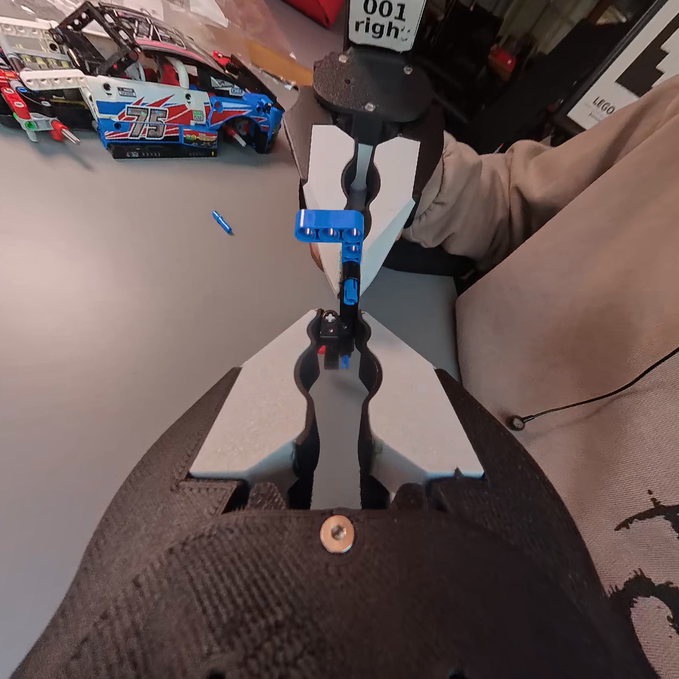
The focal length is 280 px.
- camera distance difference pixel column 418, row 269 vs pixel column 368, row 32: 16.5 centimeters.
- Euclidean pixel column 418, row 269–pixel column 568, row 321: 15.5 centimeters.
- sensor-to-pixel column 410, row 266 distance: 32.4 centimeters.
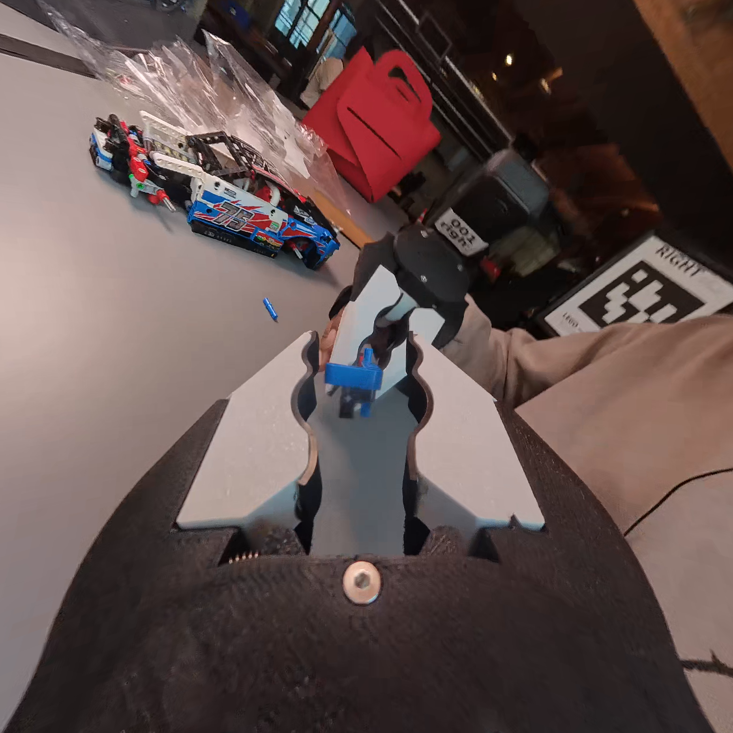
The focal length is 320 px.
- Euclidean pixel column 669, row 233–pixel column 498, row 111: 548.8 centimeters.
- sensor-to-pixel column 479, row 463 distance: 7.5 centimeters.
